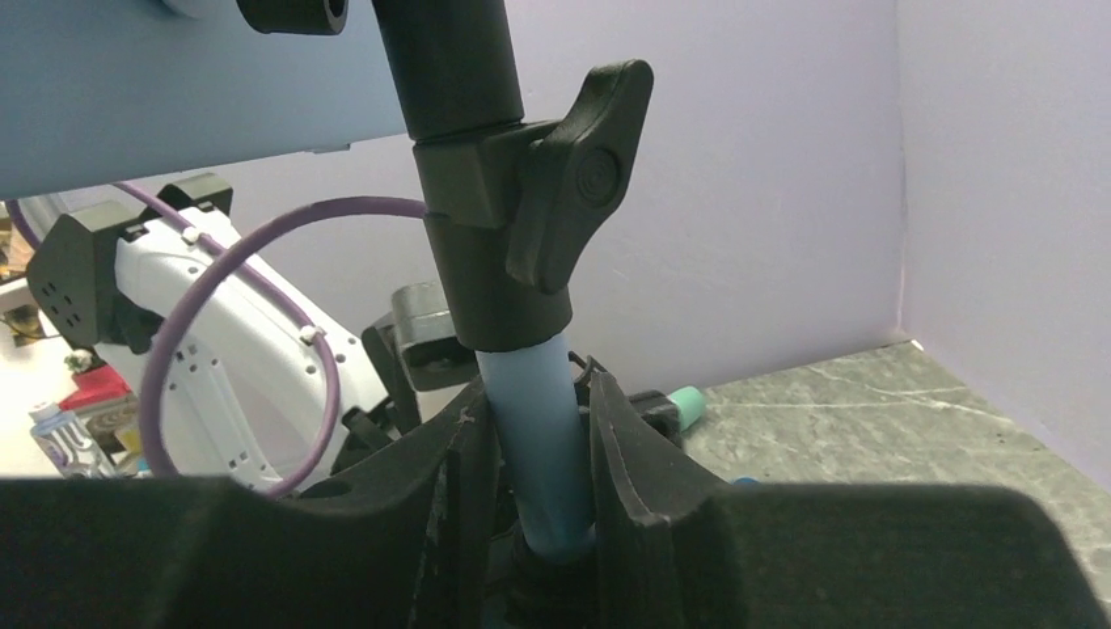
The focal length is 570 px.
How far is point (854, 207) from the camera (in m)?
0.72
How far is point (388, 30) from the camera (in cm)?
9.8
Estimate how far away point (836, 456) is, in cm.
58.9
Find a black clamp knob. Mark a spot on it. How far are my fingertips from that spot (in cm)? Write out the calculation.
Where the fingertips would meet: pixel (543, 383), depth ≈ 14.9 cm
Black clamp knob: pixel (577, 164), depth ≈ 9.7 cm
Forward = object depth - fingertip depth = 9.7 - 14.9 = -5.2 cm
Right of the fingertips ≈ 0.8 cm
Down from the fingertips ≈ -4.4 cm
Distance = √(forward² + right² + down²) = √((-5.2)² + 0.8² + (-4.4)²) = 6.9 cm
